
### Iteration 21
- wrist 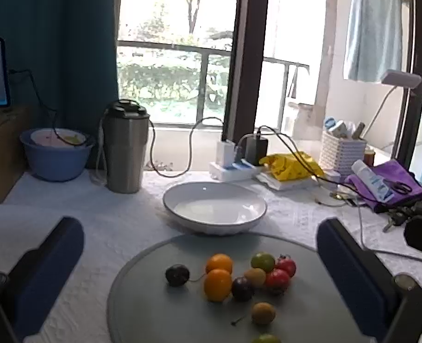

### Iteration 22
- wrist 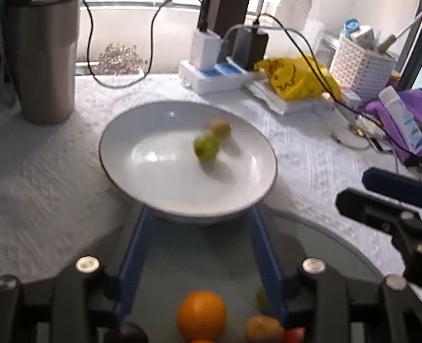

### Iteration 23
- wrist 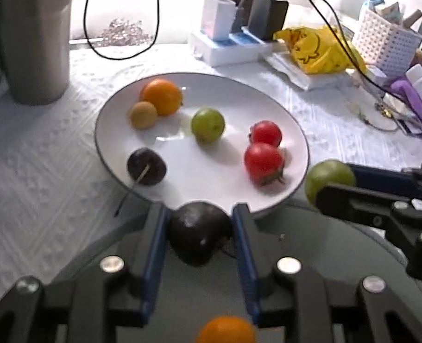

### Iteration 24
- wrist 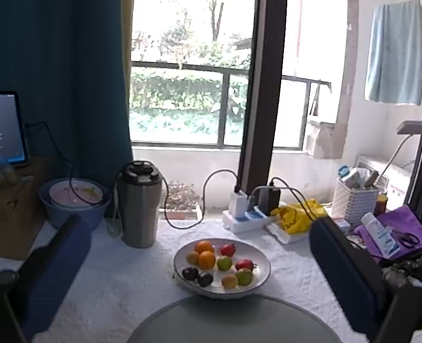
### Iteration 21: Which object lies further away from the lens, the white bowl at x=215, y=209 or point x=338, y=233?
the white bowl at x=215, y=209

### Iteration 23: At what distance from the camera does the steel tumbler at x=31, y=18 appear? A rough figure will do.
7 inches

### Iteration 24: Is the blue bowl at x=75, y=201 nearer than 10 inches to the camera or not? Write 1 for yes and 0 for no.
0

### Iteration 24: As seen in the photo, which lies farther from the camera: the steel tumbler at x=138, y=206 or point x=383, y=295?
the steel tumbler at x=138, y=206

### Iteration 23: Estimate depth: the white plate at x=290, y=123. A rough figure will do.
10 inches

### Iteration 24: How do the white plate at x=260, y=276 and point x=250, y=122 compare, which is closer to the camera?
the white plate at x=260, y=276

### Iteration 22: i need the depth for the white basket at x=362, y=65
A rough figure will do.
17 inches

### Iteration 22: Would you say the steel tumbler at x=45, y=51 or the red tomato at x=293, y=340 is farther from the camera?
the steel tumbler

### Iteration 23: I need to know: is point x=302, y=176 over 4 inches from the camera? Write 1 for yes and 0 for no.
1

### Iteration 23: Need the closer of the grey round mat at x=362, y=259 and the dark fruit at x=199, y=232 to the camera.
the dark fruit

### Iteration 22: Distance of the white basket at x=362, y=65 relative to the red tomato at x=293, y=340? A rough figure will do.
18 inches

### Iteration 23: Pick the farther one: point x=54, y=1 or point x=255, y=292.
point x=54, y=1

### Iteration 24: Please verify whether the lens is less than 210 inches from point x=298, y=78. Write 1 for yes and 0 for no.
1

